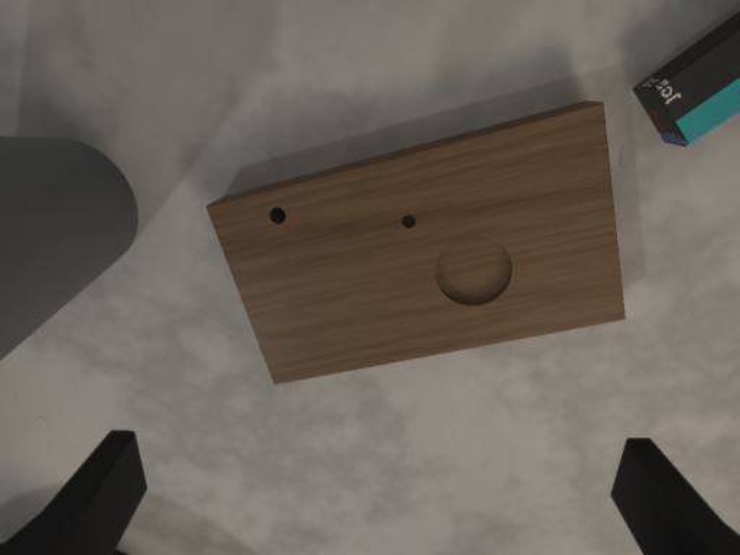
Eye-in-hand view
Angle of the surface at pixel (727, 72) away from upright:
90°
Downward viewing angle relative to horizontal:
68°
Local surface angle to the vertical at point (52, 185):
7°
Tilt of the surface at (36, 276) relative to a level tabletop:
83°
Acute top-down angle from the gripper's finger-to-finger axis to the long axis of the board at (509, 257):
16°
